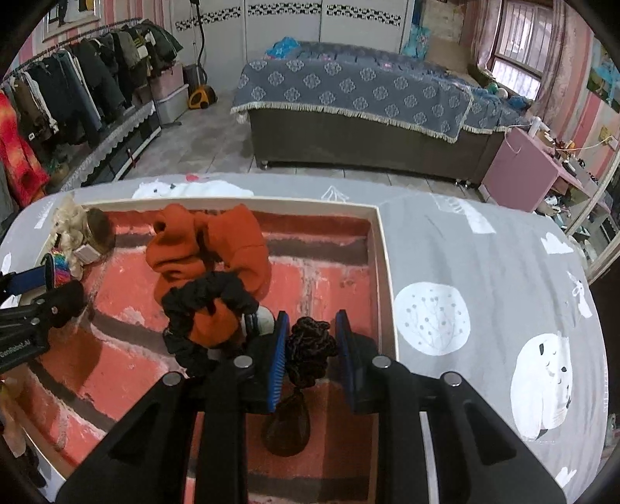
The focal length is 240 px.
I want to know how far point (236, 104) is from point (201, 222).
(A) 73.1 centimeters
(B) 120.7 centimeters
(B) 120.7 centimeters
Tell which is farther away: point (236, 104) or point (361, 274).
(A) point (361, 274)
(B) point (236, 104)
(B) point (236, 104)
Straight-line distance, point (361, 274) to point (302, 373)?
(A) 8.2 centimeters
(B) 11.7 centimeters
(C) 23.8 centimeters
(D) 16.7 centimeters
(A) 8.2 centimeters
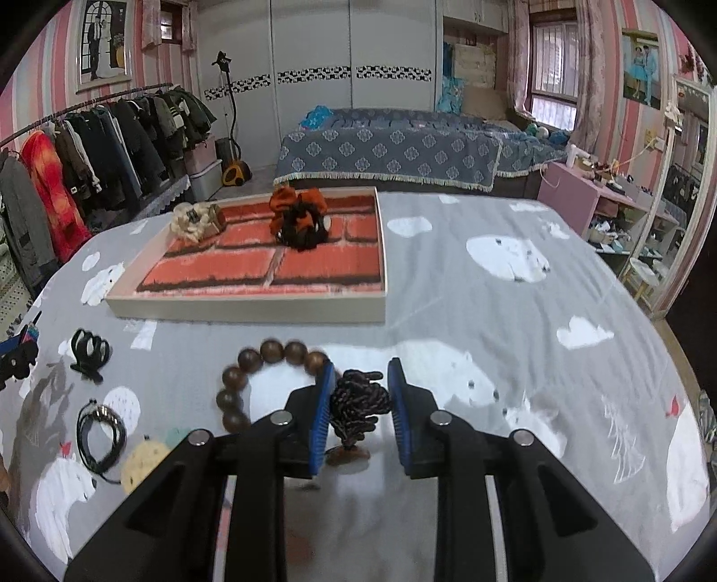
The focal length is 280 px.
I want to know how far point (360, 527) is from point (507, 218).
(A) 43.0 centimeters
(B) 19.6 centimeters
(A) 43.0 centimeters
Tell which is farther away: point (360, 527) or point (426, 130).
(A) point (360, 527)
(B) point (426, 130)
(B) point (426, 130)
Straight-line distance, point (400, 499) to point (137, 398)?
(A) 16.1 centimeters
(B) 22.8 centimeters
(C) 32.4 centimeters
(B) 22.8 centimeters
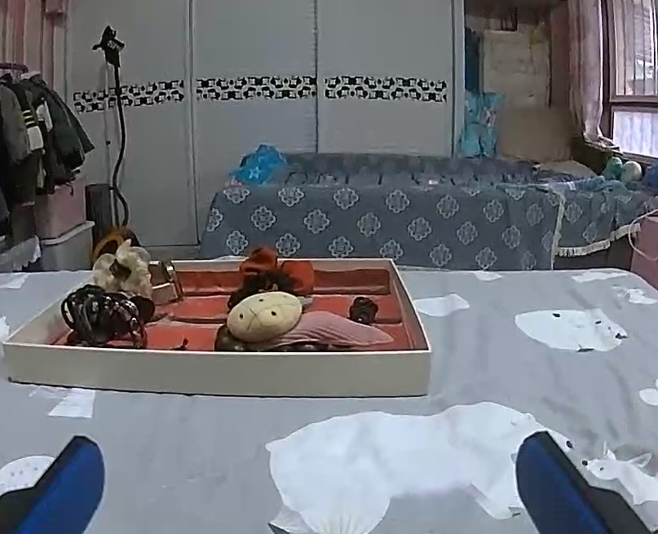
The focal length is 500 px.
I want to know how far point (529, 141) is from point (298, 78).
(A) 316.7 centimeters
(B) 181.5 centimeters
(B) 181.5 centimeters
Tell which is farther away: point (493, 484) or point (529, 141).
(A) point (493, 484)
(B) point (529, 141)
(B) point (529, 141)
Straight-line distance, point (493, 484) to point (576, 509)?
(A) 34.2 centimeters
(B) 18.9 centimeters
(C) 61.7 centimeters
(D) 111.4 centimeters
(B) 18.9 centimeters
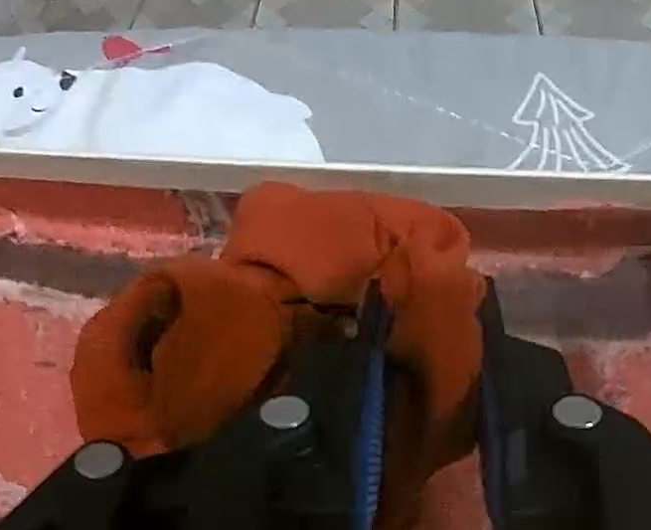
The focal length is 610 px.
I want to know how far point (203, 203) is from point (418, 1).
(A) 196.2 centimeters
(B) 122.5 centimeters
(B) 122.5 centimeters
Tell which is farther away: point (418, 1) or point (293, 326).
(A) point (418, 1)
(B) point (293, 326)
(A) point (418, 1)
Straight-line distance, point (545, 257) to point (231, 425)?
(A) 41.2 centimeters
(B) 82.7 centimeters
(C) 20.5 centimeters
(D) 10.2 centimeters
(D) 10.2 centimeters
